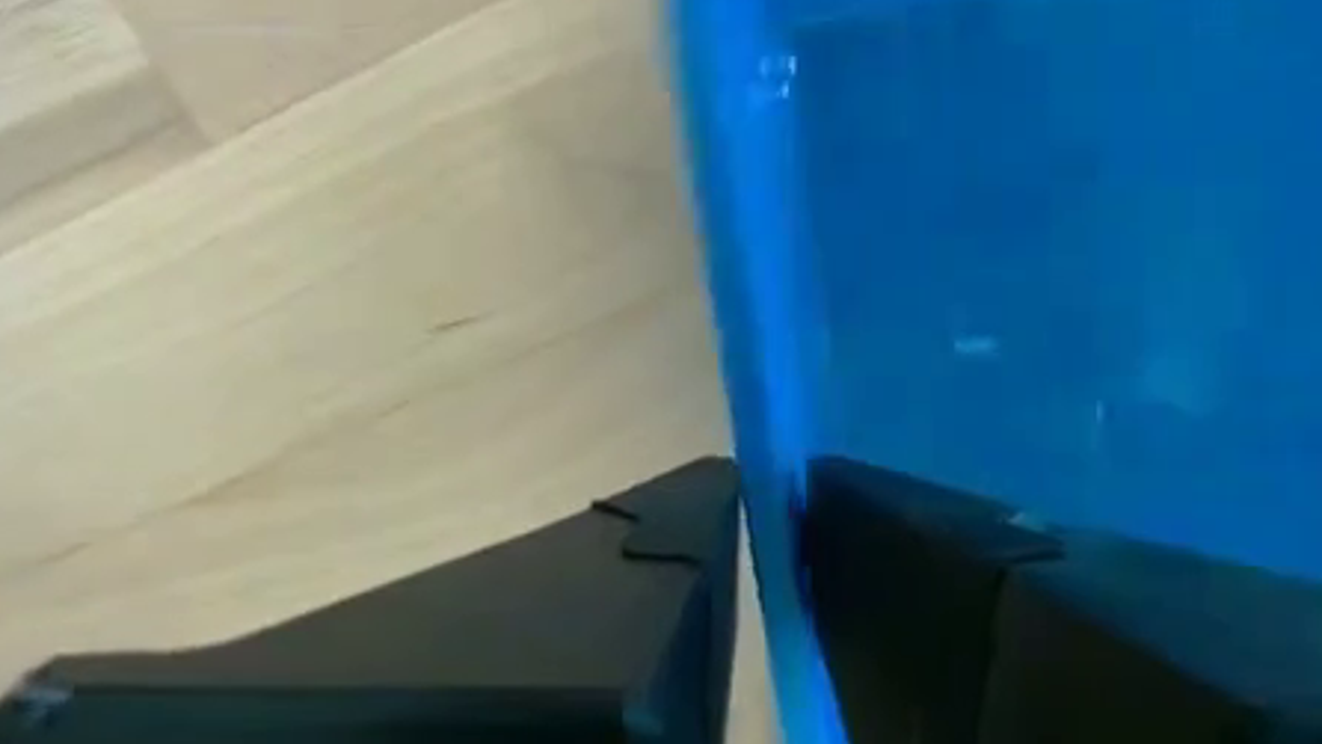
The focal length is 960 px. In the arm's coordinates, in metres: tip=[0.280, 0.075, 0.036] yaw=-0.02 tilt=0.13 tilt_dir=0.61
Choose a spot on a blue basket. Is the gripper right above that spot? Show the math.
Blue basket: at (1148, 78)
Going straight down, the gripper lands at: (712, 391)
Error right in the picture ~ 0.055 m
Error up in the picture ~ 0.048 m
Picture right, in the arm's axes = (cos(yaw), sin(yaw)) = (cos(-0.02), sin(-0.02)) = (1.000, -0.020)
Picture up, in the arm's axes = (-sin(yaw), cos(yaw)) = (0.020, 1.000)
Move = error right * picture right + error up * picture up = 0.055 * (1.000, -0.020) + 0.048 * (0.020, 1.000) = (0.056, 0.047) m
Target = tip + move = (0.280, 0.075) + (0.056, 0.047) = (0.336, 0.122) m
Distance to move = sqrt(0.056**2 + 0.047**2) = 0.073 m
Lined up (within 0.02 m)? 0.073 >= 0.02, so no
